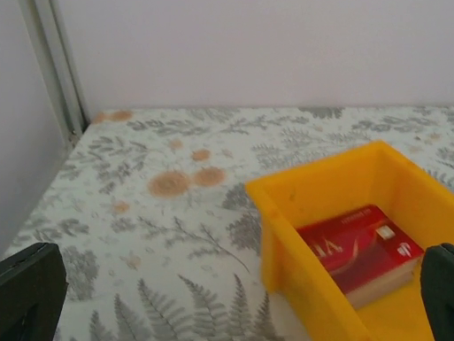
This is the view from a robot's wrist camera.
Q: Is the orange tray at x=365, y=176 on the gripper's right or left side?
A: Right
Q: How far into the scene is the orange tray, counting from the camera (millimetres)?
A: ~294 millimeters
